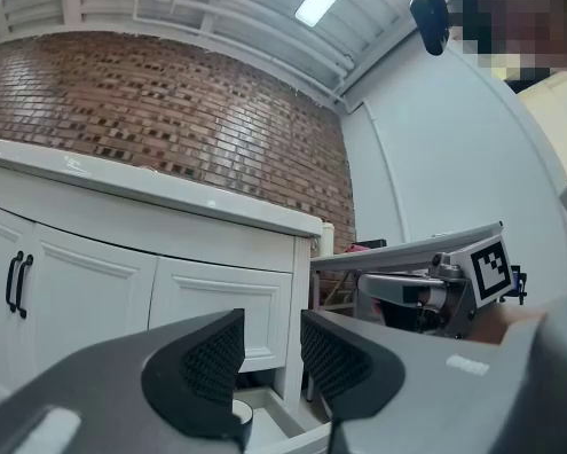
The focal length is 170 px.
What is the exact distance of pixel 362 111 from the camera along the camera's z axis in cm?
155.8

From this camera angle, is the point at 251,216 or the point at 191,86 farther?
the point at 191,86

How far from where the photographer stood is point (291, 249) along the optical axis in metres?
0.423

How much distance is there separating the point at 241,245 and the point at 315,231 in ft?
0.622

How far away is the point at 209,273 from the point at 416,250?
0.551 metres

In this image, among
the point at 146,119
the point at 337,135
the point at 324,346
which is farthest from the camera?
the point at 337,135

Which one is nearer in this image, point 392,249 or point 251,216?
point 251,216

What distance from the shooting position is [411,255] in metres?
0.472

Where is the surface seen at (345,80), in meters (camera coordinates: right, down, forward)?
(0.755, -1.730, 1.657)

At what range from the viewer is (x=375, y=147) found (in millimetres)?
1383

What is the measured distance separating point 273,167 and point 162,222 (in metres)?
0.891

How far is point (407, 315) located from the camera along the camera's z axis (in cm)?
18.0

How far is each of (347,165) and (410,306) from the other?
1653mm

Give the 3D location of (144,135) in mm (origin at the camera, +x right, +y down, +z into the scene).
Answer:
(-713, -485, 685)

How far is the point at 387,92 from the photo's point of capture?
1.323 metres

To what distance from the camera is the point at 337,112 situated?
182.7 centimetres

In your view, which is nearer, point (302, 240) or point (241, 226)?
point (241, 226)

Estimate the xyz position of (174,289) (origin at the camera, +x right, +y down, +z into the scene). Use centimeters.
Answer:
(-19.7, 11.4, 26.9)

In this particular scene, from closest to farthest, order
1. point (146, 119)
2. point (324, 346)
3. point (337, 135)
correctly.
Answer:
point (324, 346)
point (146, 119)
point (337, 135)

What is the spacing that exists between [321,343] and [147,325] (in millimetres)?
319

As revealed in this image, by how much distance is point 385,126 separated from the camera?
4.301 ft

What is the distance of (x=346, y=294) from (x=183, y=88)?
5.572ft

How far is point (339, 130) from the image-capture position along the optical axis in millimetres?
1718
